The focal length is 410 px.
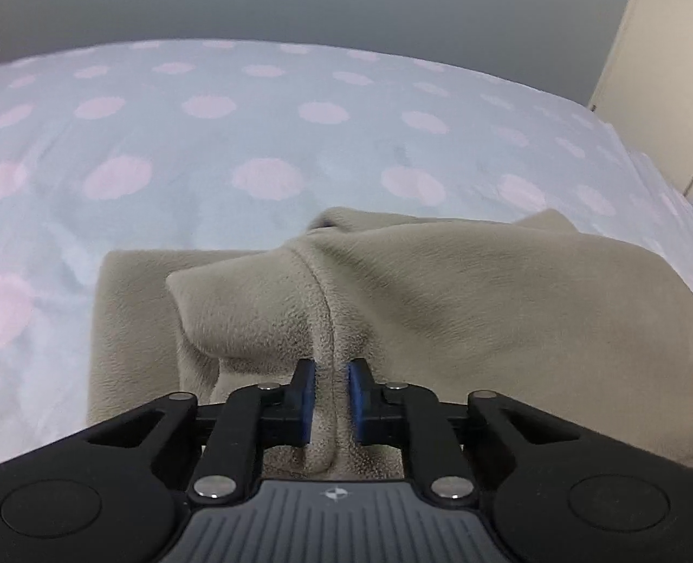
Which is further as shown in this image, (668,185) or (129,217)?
(668,185)

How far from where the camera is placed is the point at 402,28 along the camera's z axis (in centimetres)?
135.9

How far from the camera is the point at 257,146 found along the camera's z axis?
40.1cm

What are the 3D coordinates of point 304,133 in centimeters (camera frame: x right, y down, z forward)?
(-4.7, -17.0, 43.9)

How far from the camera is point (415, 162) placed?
1.439 feet

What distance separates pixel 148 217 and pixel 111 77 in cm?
38.8

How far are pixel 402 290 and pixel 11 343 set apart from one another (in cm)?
25.0

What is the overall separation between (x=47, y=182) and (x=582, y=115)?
1.07 metres

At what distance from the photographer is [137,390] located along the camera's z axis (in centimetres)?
17.0

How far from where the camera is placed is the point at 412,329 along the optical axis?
188mm

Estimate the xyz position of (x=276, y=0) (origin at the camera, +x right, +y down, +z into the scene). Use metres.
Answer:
(-0.252, -1.034, 1.203)

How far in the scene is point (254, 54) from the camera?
63.0 cm

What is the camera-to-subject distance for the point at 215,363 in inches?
6.47

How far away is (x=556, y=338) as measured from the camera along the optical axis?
203mm

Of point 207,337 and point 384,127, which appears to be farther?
point 384,127

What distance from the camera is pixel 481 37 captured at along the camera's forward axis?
1.42 m

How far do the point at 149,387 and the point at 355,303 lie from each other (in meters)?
0.11

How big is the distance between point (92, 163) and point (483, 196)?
41.7cm

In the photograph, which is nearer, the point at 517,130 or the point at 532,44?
the point at 517,130

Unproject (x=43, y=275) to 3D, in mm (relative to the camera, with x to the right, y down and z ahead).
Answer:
(-225, -3, 237)

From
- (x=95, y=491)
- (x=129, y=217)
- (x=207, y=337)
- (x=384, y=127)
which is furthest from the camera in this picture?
(x=384, y=127)

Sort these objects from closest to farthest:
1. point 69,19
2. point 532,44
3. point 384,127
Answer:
1. point 384,127
2. point 69,19
3. point 532,44

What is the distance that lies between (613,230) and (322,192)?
0.39m
